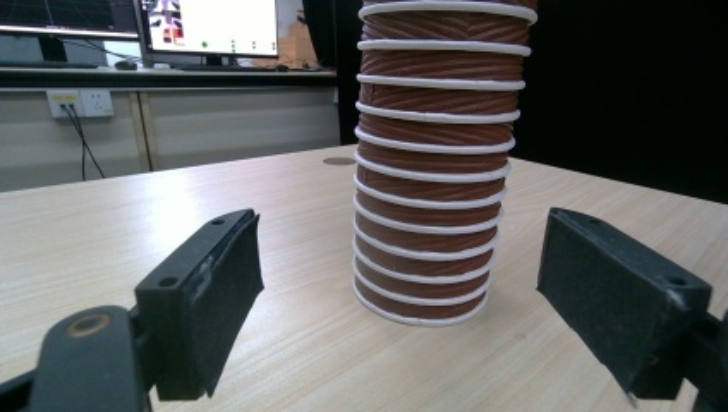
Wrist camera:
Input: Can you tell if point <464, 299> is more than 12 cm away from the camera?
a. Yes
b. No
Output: a.
